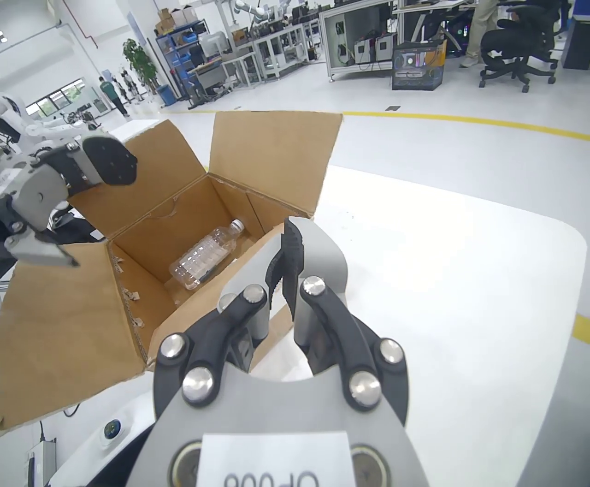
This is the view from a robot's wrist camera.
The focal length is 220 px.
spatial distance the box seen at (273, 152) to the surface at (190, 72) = 5.83 m
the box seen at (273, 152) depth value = 0.33 m
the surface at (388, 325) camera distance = 0.32 m
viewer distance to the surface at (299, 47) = 4.33 m
